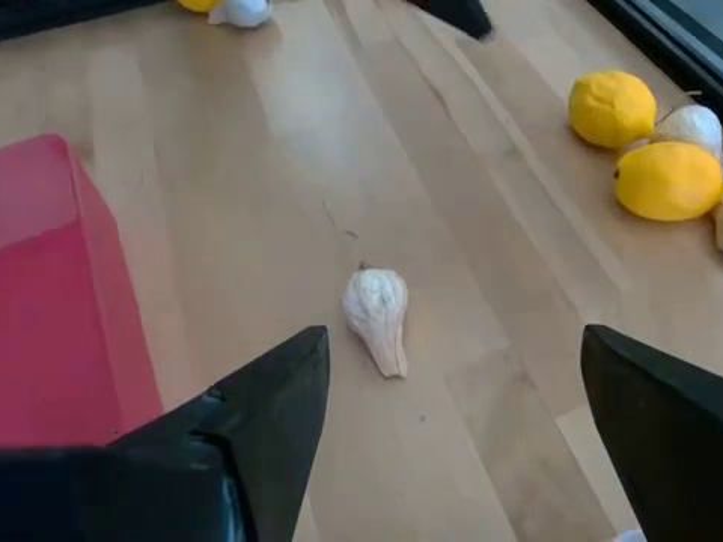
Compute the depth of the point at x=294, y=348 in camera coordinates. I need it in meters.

0.095 meters.

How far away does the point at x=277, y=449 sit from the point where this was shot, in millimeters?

79 millimeters.

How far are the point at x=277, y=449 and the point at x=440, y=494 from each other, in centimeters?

20.5 centimeters.

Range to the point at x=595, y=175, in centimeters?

35.1 centimeters.

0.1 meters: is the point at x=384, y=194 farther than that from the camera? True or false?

True.

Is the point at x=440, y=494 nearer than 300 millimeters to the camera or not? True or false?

True.

